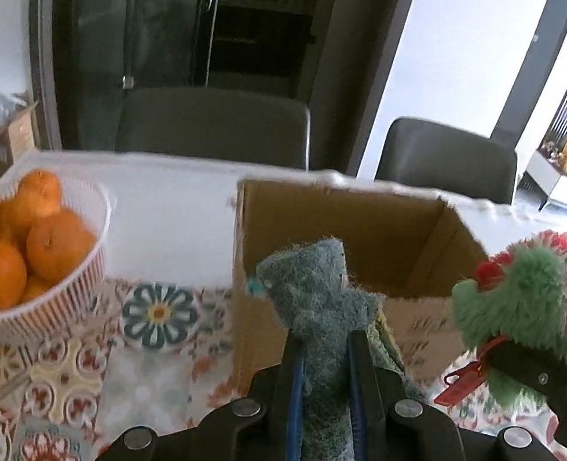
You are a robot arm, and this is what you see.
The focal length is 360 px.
What depth would a depth sensor at the camera report for the white basket seen at (58, 297)?
=> The distance from the camera to the white basket seen at (58, 297) is 12.1 inches.
Depth to the box seen at (330, 228), please.
=> The photo places the box seen at (330, 228) at a depth of 14.8 inches.
Say which is more distant from the camera: point (248, 237) or the teal felt toy seen at (325, 320).
=> Of point (248, 237) and the teal felt toy seen at (325, 320), the one with the larger depth is point (248, 237).
Checking: how far is point (509, 220) from my camera right now?
=> Point (509, 220) sits 26.0 inches from the camera.
At what distance from the camera does point (299, 372) appear?
=> The camera's distance to point (299, 372) comes out to 3.6 inches.
